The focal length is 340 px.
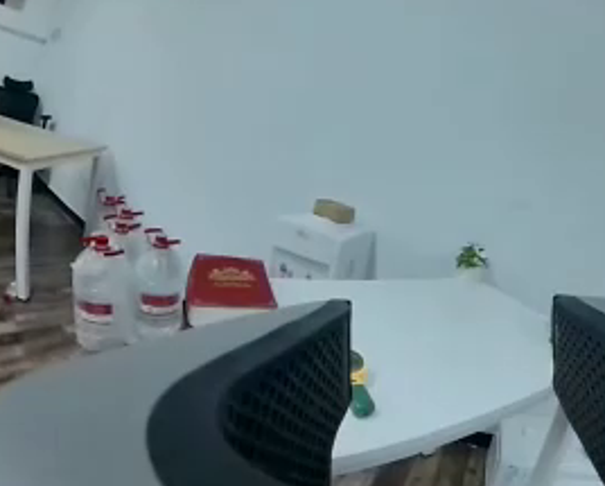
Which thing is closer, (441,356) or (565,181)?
(441,356)

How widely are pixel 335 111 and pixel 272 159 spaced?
41.0 cm

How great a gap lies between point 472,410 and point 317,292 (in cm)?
51.3

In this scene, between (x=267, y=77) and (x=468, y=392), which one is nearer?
(x=468, y=392)

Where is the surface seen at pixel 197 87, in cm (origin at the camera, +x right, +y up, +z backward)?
(-67.5, 86.6, -201.6)

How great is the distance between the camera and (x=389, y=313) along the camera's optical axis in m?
0.901

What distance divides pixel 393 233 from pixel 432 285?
1.202ft

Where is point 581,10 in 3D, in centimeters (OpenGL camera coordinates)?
(101.4, 86.1, -78.3)

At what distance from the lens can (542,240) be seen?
1.070 metres

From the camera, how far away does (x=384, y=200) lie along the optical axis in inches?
55.63

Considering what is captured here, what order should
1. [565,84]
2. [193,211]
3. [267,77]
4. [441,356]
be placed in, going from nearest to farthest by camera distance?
[441,356]
[565,84]
[267,77]
[193,211]

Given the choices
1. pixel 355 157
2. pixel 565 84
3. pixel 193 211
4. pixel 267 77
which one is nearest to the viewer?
pixel 565 84

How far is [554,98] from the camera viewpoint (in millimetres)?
935

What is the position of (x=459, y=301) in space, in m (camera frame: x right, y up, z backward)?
(0.446, -0.197, -0.984)

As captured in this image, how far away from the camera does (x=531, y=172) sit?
41.16 inches

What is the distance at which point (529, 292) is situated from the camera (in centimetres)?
113.6

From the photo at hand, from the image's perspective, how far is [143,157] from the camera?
2.379 meters

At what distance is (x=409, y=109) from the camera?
128.4 centimetres

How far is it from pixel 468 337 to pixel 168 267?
155.8 centimetres

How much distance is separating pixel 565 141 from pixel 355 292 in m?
0.916

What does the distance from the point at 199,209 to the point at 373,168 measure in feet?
3.579

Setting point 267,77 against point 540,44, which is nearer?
point 540,44

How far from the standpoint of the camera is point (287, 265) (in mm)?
1363
